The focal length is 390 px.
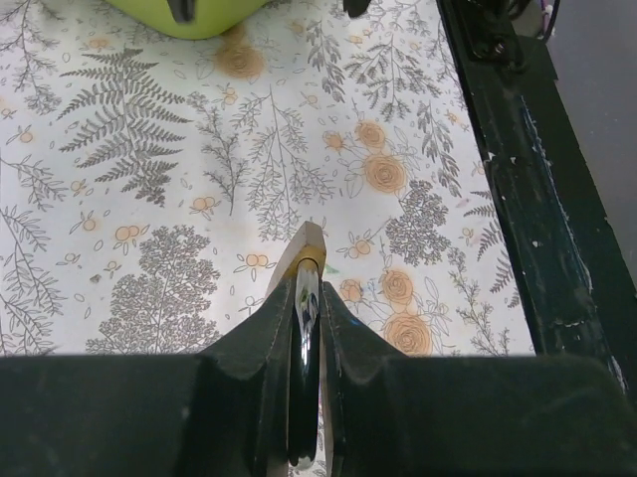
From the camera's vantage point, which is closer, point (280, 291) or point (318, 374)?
point (318, 374)

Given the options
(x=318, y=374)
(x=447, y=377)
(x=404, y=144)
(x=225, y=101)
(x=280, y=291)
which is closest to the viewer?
(x=447, y=377)

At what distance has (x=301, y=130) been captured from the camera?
1.150 feet

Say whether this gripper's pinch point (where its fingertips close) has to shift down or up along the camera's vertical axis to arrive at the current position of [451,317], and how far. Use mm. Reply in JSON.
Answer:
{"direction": "down", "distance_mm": 44}

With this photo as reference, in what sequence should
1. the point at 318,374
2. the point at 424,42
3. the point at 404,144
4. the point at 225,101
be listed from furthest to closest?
the point at 424,42
the point at 404,144
the point at 225,101
the point at 318,374

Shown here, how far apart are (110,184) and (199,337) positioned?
13.5 centimetres

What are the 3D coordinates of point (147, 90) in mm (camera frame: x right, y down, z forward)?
(-139, -129, 331)

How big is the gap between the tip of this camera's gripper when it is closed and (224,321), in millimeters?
147

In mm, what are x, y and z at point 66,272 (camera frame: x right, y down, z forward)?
(-168, 21, 266)

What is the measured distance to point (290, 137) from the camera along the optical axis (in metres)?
0.345

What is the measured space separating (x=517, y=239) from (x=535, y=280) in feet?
0.133

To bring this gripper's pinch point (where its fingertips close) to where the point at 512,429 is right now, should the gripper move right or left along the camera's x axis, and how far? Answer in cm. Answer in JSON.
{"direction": "right", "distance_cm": 1.7}

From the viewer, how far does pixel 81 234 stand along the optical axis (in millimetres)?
277

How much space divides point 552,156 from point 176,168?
37.9 cm

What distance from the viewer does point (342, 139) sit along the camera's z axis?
358 mm

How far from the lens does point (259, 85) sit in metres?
0.359

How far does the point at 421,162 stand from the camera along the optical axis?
0.368 meters

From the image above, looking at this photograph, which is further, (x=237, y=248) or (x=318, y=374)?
(x=237, y=248)

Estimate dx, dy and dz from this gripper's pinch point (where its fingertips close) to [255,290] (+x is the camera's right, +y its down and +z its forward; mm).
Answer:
(-40, 18, 141)

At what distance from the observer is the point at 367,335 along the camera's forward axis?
0.092m

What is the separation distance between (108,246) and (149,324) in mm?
64

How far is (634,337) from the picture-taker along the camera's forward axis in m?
0.350

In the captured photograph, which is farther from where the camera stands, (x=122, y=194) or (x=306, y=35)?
(x=306, y=35)

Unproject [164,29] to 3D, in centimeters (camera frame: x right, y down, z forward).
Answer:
(-12.8, -18.7, 33.9)

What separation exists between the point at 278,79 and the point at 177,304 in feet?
0.742

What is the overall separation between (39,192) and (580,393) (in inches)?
13.22

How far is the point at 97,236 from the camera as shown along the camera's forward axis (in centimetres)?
27.9
